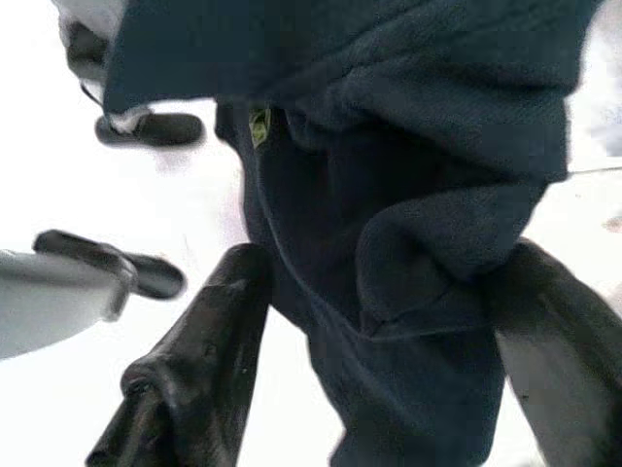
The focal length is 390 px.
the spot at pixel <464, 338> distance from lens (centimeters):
9.8
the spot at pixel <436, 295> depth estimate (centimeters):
8.7
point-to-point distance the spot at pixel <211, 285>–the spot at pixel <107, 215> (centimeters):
66.7
